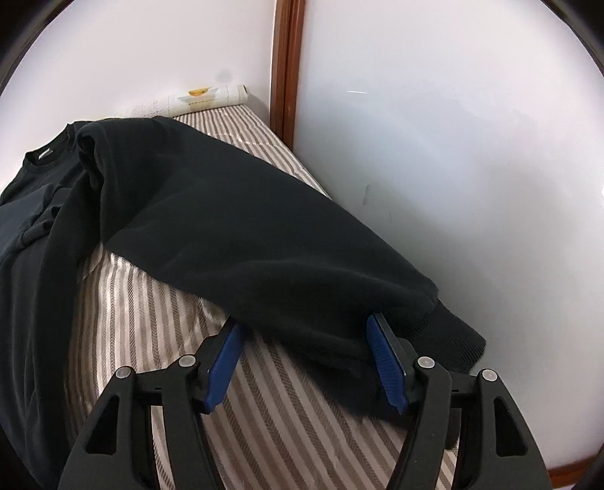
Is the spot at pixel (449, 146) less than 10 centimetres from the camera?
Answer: no
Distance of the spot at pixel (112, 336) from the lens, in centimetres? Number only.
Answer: 10
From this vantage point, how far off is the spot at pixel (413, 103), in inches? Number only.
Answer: 8
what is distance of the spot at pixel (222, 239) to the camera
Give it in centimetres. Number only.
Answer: 12
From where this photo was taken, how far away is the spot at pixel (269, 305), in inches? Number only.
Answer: 4
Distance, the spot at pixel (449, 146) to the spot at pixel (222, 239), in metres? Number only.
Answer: 0.23
